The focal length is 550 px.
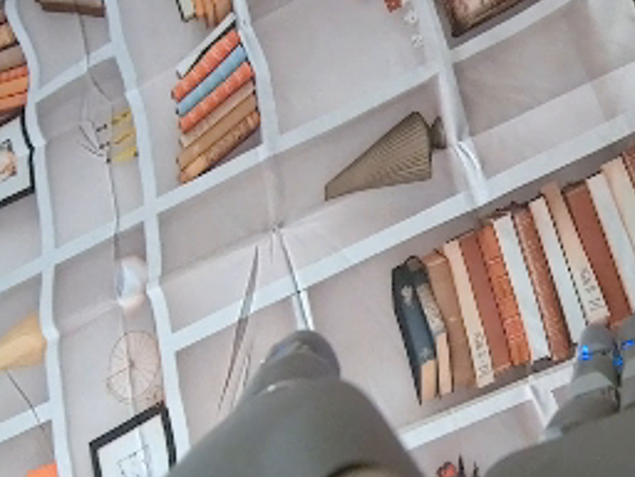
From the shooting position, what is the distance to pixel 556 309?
0.42m

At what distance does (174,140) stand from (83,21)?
0.676ft

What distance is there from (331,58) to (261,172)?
0.14 meters

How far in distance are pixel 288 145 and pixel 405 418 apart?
0.30m

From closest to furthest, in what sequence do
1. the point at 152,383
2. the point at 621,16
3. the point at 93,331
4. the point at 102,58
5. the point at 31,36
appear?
1. the point at 621,16
2. the point at 152,383
3. the point at 93,331
4. the point at 102,58
5. the point at 31,36

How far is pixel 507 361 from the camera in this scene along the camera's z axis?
17.07 inches

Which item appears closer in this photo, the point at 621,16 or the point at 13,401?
the point at 621,16

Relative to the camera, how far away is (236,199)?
25.45 inches

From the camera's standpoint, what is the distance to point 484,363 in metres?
0.45

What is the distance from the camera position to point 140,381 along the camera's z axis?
64.7 centimetres

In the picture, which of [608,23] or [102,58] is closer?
[608,23]

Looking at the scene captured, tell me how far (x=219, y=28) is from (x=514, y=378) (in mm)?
507

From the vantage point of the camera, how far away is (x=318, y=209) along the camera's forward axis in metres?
0.58

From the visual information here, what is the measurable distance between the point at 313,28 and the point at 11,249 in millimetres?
432

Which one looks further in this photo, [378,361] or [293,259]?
[293,259]

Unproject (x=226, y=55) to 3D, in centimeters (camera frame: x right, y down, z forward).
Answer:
(-9.0, -19.0, 70.8)

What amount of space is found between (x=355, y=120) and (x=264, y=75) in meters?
0.13

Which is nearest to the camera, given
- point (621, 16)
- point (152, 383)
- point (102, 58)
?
point (621, 16)

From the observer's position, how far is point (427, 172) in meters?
0.52

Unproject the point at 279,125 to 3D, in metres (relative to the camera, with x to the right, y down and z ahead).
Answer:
(-0.033, -0.111, 0.649)

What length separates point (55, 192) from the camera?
31.00 inches

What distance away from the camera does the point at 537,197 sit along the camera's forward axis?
461 mm

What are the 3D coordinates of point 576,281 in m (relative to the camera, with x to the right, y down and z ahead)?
(0.210, 0.033, 0.416)
